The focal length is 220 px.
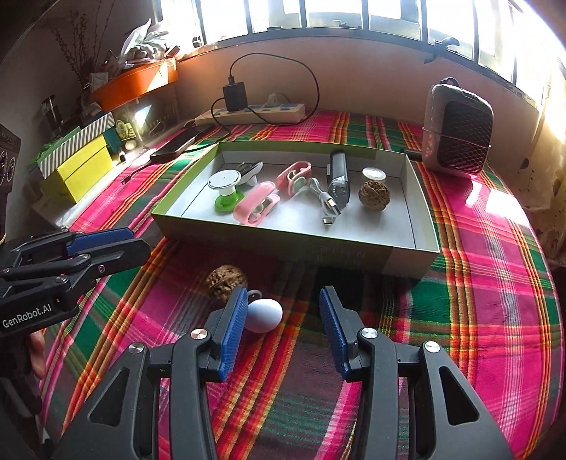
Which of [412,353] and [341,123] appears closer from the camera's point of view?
[412,353]

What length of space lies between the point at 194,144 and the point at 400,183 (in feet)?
1.186

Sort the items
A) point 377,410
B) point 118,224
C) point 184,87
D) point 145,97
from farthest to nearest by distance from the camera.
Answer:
point 184,87, point 145,97, point 118,224, point 377,410

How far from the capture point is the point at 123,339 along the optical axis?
5.13 inches

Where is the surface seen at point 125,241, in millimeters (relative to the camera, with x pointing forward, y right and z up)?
(112, -98, -3)

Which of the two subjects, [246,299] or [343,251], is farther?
[343,251]

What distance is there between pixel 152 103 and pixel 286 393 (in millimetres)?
652

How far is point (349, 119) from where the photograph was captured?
40.6cm

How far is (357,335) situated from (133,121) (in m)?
0.624

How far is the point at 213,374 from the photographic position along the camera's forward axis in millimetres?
63

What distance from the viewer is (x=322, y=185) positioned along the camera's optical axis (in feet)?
0.764

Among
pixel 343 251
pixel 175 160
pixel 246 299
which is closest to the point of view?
pixel 246 299

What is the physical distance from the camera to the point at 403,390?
0.312ft

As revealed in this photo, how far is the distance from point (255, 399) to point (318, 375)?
42mm

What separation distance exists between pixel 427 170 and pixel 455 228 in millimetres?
120

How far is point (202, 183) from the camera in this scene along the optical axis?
0.810 feet

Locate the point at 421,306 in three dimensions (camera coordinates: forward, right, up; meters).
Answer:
(0.130, 0.103, -0.051)

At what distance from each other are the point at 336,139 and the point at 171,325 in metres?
0.339

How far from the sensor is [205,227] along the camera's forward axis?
166mm

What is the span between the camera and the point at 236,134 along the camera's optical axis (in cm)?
37.5

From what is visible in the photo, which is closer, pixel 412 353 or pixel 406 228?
pixel 412 353

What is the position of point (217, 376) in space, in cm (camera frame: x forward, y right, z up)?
(6.3, -2.3, -4.9)

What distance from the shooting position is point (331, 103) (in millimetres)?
440
